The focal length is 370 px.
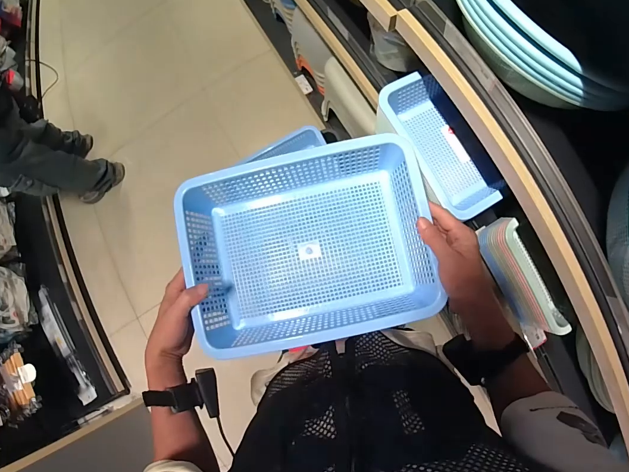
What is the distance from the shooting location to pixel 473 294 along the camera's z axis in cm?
38.3

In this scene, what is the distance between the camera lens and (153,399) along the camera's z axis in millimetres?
420

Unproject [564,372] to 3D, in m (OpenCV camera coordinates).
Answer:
(0.536, 0.305, 0.623)

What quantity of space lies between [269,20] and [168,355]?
1.589 m

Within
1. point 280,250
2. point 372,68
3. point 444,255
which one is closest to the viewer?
point 444,255

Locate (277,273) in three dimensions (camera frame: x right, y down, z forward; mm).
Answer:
(-53, 53, 519)

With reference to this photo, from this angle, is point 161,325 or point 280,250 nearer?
point 161,325

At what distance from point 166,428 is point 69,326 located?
56.59 inches

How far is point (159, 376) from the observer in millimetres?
433

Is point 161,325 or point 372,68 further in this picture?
point 372,68

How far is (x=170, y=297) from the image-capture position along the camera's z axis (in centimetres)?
46.2

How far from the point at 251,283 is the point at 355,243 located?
0.160m

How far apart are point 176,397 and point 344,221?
340 millimetres

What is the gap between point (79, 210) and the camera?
1.667 meters

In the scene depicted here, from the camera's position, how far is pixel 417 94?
56.1cm

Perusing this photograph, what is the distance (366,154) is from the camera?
0.480 meters

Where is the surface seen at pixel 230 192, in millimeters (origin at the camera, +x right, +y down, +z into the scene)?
(-120, -60, 508)

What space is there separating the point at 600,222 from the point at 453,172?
0.892 ft

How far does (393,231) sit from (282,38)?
138.2cm

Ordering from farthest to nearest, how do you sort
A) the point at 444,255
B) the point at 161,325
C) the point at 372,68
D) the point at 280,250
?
the point at 372,68
the point at 280,250
the point at 161,325
the point at 444,255

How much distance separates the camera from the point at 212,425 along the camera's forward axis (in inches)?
18.52

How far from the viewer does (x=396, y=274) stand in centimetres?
50.7

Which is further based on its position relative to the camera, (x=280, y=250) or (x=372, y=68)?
(x=372, y=68)
